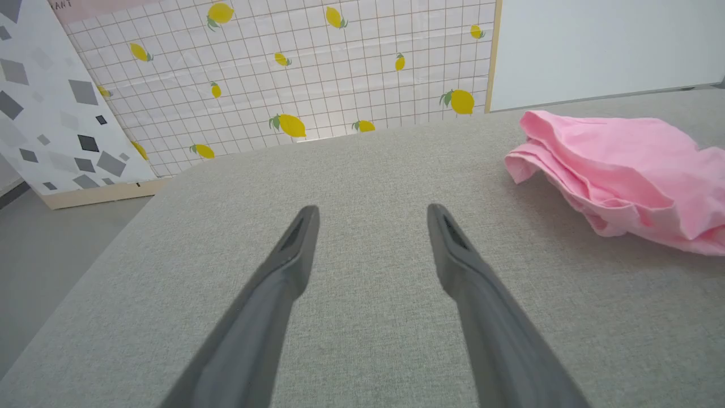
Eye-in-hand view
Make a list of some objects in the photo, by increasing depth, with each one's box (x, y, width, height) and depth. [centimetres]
pink cloth: [505, 111, 220, 145], 18.8 cm
white board: [491, 0, 234, 110], 102.0 cm

